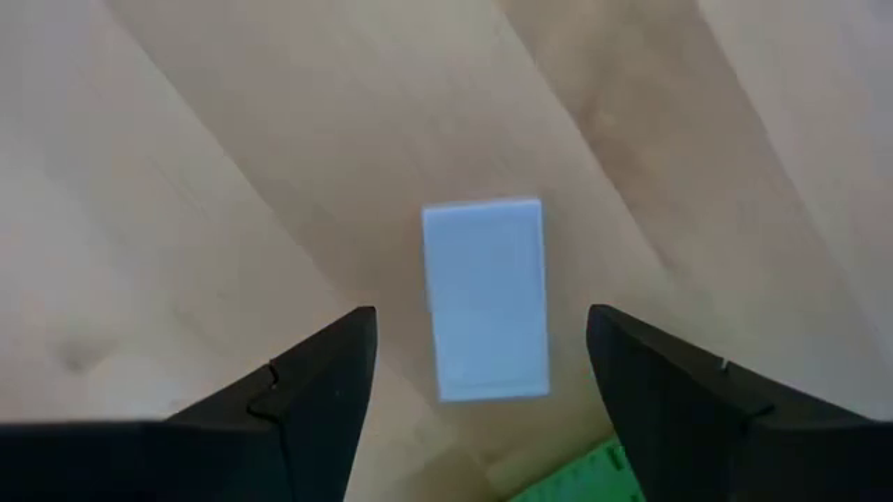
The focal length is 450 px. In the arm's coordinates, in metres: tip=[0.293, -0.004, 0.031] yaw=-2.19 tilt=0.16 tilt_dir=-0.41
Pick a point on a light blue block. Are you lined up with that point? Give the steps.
Light blue block: pixel (484, 271)
Going straight down, the gripper lands at: (482, 292)
Offset right in the picture ≈ 0.001 m
Offset up in the picture ≈ 0.007 m
Picture right, in the arm's axes = (cos(yaw), sin(yaw)) = (cos(-2.19), sin(-2.19)) = (-0.580, -0.814)
Picture up, in the arm's axes = (-sin(yaw), cos(yaw)) = (0.814, -0.580)
Move = offset right × picture right + offset up × picture up = 0.001 × (-0.580, -0.814) + 0.007 × (0.814, -0.580) = (0.005, -0.005) m
New position = tip + move = (0.293, -0.004) + (0.005, -0.005) = (0.298, -0.009) m
Distance to move = √(0.005² + (-0.005)²) = 0.007 m
Lined up (within 0.02 m)? 0.007 < 0.02, so yes
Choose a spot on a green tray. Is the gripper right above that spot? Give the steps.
Green tray: pixel (596, 480)
Going straight down, the gripper lands at: (482, 292)
Offset right in the picture ≈ 0.041 m
Offset up in the picture ≈ -0.070 m
Picture right, in the arm's axes = (cos(yaw), sin(yaw)) = (cos(-2.19), sin(-2.19)) = (-0.580, -0.814)
Picture up, in the arm's axes = (-sin(yaw), cos(yaw)) = (0.814, -0.580)
Move = offset right × picture right + offset up × picture up = 0.041 × (-0.580, -0.814) + (-0.070) × (0.814, -0.580) = (-0.081, 0.007) m
New position = tip + move = (0.293, -0.004) + (-0.081, 0.007) = (0.212, 0.003) m
Distance to move = √((-0.081)² + 0.007²) = 0.081 m
Lined up (within 0.02 m)? 0.081 ≥ 0.02, so no
